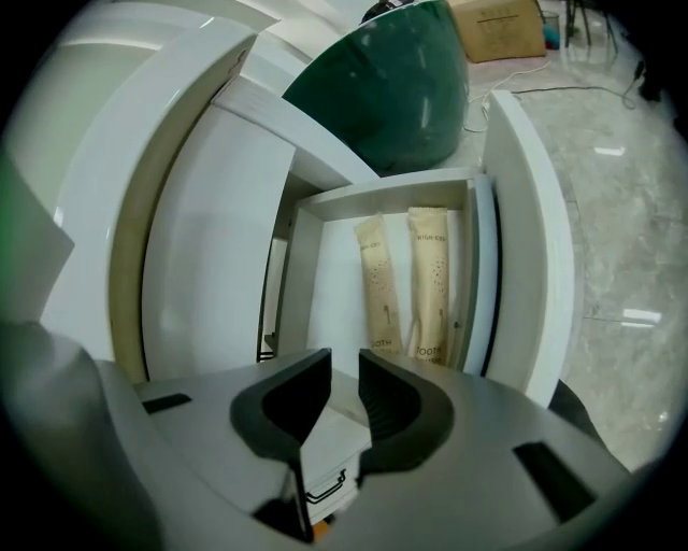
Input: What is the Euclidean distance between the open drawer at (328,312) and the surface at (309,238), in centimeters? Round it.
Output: My estimate is 12 cm.
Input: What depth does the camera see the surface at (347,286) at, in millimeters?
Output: Its depth is about 225 mm.
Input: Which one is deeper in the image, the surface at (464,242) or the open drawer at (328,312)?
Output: Farther: the open drawer at (328,312)
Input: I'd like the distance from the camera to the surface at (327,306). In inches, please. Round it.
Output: That's 9 in.
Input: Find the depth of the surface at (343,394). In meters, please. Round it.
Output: Looks like 0.17 m.
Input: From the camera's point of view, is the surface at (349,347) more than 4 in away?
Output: yep
